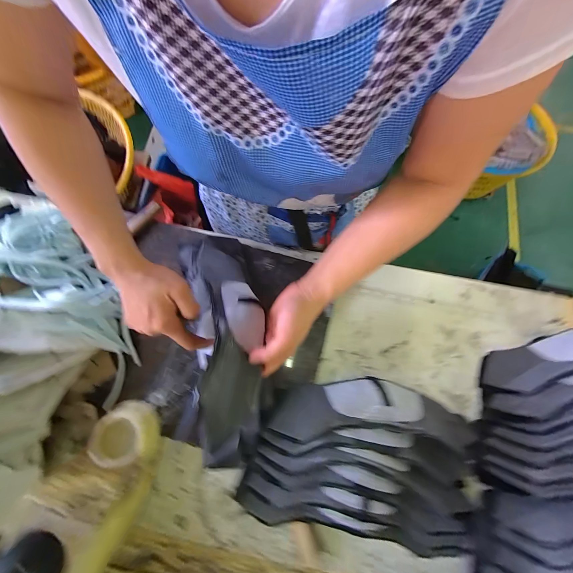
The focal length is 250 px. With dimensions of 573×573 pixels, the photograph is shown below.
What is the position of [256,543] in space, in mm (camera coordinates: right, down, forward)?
(-47, 405, 392)

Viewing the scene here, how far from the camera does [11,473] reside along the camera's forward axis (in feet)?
1.11

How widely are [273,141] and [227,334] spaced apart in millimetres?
203

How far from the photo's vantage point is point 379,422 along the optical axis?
36.8cm

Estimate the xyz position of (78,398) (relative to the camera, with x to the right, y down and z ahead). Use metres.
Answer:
(-0.345, 0.186, 0.414)

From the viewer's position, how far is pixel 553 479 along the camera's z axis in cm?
33.4

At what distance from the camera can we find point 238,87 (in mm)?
184

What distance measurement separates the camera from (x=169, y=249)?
1.514 ft

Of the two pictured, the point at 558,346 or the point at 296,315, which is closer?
the point at 296,315

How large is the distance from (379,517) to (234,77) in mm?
553

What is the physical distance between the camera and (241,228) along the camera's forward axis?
1.476 feet

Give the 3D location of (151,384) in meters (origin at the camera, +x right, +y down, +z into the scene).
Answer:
(-0.227, 0.164, 0.419)

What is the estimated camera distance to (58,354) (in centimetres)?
37.7

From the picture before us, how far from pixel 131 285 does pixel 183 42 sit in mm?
239

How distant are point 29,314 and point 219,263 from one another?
0.972ft

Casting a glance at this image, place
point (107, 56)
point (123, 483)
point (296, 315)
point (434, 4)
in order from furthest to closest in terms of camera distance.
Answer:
point (123, 483), point (296, 315), point (107, 56), point (434, 4)

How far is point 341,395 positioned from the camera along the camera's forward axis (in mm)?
392

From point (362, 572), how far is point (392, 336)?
1.157ft

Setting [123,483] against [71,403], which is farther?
[71,403]

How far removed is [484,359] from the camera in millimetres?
457

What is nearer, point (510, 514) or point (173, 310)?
point (173, 310)

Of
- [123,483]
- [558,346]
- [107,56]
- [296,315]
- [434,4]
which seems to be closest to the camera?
[434,4]

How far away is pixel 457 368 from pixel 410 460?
0.595 ft
